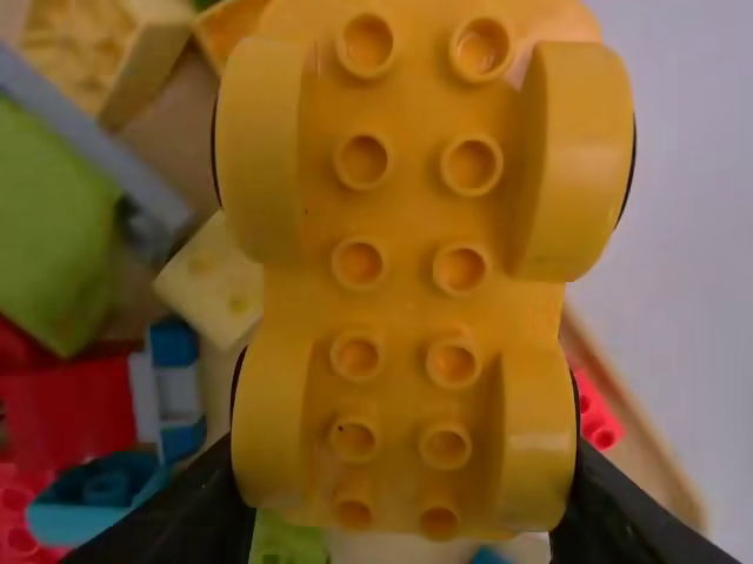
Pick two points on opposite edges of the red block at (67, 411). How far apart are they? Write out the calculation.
Actual size ≈ 3.3 cm
Edge pixels: (61, 365), (75, 465)
Size in the image = √((75 − 61)² + (465 − 365)²) = 101 px
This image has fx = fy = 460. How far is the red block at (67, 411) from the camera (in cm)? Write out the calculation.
Distance from the camera = focal length × actual size / size in the image = 460 × 3.3 / 101 = 15.0 cm
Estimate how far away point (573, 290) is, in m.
0.171
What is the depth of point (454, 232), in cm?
7.4
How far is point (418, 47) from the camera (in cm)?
6.7
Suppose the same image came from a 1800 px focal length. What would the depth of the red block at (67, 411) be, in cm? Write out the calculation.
Distance from the camera = focal length × actual size / size in the image = 1800 × 3.3 / 101 = 58.8 cm
